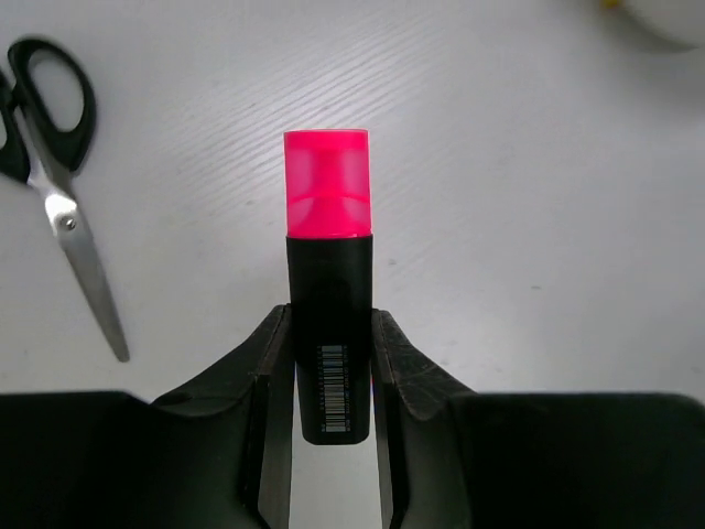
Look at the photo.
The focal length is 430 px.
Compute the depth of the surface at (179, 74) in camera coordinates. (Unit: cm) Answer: Relative to the camera, the surface at (179, 74) sits at a depth of 21.7cm.
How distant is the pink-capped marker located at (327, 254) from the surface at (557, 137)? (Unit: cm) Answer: The real-world distance between the surface at (557, 137) and the pink-capped marker located at (327, 254) is approximately 19.3cm.
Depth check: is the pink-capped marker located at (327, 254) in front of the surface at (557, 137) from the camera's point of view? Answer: yes
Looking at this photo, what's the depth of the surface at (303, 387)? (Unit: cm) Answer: In this image, the depth of the surface at (303, 387) is roughly 14.2cm.
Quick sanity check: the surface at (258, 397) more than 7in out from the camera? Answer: no
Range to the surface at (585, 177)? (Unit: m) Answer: In this image, the depth of the surface at (585, 177) is roughly 0.257m.
